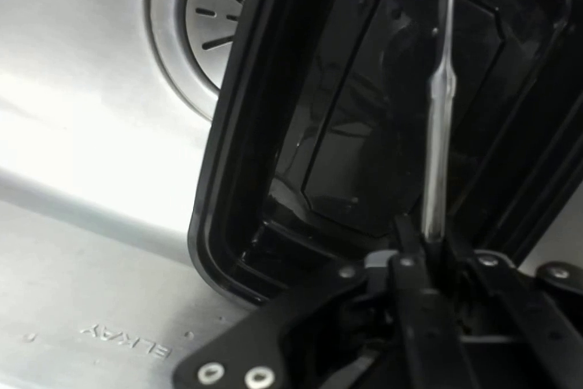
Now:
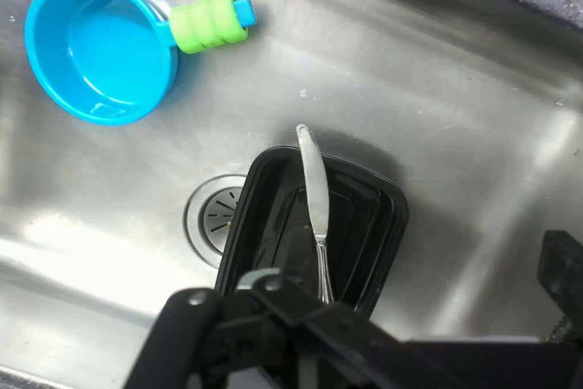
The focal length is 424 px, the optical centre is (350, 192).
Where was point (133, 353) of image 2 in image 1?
[54, 280]
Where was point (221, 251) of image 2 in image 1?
[223, 92]
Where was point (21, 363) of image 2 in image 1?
out of view
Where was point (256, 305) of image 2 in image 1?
on the gripper
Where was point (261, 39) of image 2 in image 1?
out of view
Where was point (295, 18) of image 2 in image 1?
out of view
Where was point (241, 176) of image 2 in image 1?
out of view
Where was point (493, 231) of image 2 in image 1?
out of view
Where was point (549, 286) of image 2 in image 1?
on the gripper
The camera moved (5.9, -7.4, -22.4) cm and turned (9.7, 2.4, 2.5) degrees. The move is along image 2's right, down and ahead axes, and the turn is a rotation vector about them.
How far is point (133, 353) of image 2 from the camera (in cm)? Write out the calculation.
Same point in image 1: (54, 280)
Lens distortion: small
Without the rotation = (54, 280) rotated by (-9.7, -2.4, -2.5) degrees = (15, 377)
Shift in x = 15 - 133 = -118 px
Pixels from centre = 15 - 350 = -335 px
Depth = (focal length * move right - pixels from centre * move ahead) / shift = (424 * 5.9 - (-335) * (-22.4)) / (-118) = (2501.6 - 7504) / (-118) = -5002.4 / (-118) = 42.4 cm
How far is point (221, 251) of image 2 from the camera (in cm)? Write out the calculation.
Same point in image 1: (223, 92)
Lens distortion: small
Without the rotation = (223, 92) rotated by (-9.7, -2.4, -2.5) degrees = (204, 171)
Shift in y = 171 - 251 = -80 px
Pixels from centre = 171 - 192 = -21 px
Depth = (focal length * move down - pixels from centre * move ahead) / shift = (424 * (-7.4) - (-21) * (-22.4)) / (-80) = (-3137.6 - 470.4) / (-80) = -3608 / (-80) = 45.1 cm
